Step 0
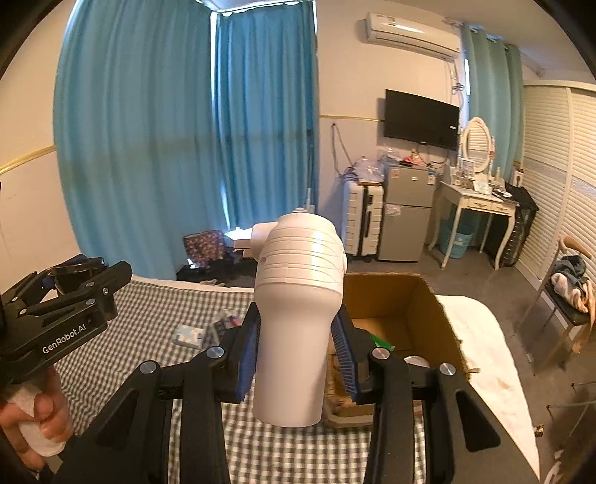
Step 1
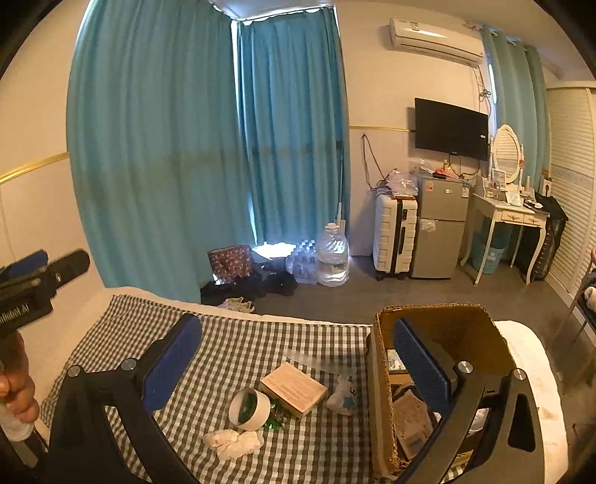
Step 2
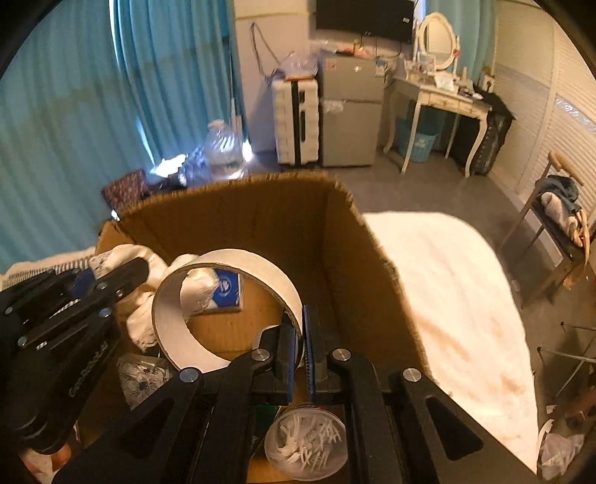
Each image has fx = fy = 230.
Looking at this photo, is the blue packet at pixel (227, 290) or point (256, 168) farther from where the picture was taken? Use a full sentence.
Between the blue packet at pixel (227, 290) and point (256, 168), the greater distance from the camera belongs to point (256, 168).

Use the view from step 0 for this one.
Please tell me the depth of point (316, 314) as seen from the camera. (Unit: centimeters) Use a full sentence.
Point (316, 314) lies at roughly 9.4 centimeters from the camera.

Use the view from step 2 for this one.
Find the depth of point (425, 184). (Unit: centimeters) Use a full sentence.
From the look of it, point (425, 184) is 145.7 centimeters from the camera.

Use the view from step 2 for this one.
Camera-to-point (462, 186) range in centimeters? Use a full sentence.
The depth of point (462, 186) is 146.0 centimeters.

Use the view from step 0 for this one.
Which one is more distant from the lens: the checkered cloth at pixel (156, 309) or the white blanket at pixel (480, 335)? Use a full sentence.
Between the white blanket at pixel (480, 335) and the checkered cloth at pixel (156, 309), the one that lies farther from the camera is the checkered cloth.

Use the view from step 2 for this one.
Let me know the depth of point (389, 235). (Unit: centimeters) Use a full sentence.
Seen from the camera, point (389, 235) lies at a depth of 33.5 centimeters.

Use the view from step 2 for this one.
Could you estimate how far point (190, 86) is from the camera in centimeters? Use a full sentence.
Point (190, 86) has a depth from the camera of 130.6 centimeters.

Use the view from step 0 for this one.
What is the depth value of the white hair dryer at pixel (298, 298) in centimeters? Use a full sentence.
The z-distance from the camera to the white hair dryer at pixel (298, 298) is 9.0 centimeters.

